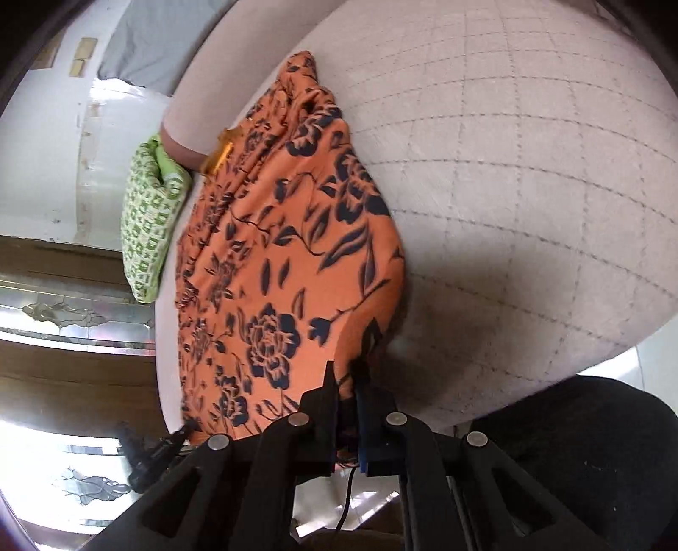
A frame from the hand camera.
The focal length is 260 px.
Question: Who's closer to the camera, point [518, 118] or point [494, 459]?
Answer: point [494, 459]

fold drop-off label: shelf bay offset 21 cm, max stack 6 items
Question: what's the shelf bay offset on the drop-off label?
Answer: The shelf bay offset is 21 cm.

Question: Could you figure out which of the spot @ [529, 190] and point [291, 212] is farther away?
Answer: point [291, 212]

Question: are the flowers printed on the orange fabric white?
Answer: No, the flowers on the orange fabric are black or very dark.

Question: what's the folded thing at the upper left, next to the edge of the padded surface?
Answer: green and white patterned cloth

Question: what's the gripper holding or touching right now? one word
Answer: Fabric

